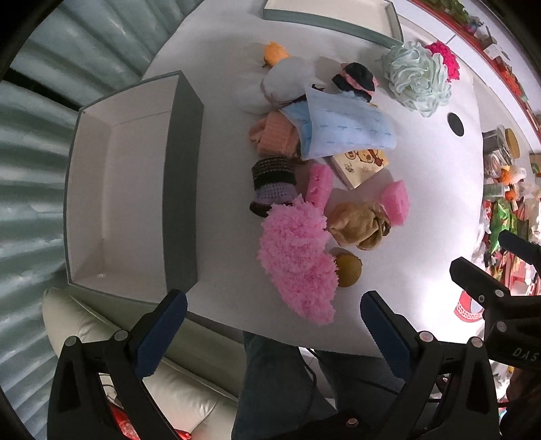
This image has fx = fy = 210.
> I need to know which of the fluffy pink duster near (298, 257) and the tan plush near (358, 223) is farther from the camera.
tan plush
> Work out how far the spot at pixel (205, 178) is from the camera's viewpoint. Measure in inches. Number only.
10.7
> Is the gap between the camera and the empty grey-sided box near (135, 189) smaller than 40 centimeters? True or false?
True
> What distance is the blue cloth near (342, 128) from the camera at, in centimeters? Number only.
20.5
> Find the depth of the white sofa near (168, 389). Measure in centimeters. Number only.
40.3
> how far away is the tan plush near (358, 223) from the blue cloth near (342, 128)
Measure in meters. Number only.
0.114
